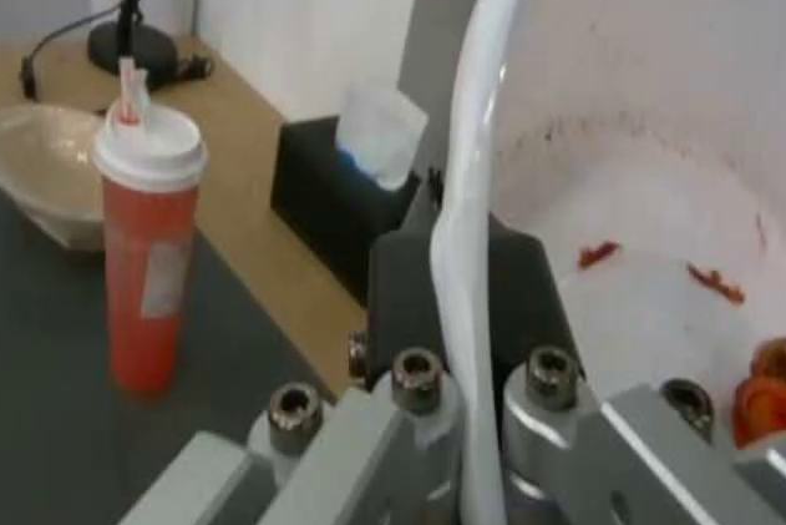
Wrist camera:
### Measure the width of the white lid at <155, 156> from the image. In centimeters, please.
~8.7 centimeters

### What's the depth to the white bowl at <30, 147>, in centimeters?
~69.8 centimeters

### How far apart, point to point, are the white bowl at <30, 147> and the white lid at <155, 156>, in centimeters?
~32.3 centimeters

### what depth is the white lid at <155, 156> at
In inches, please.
~18.7 inches

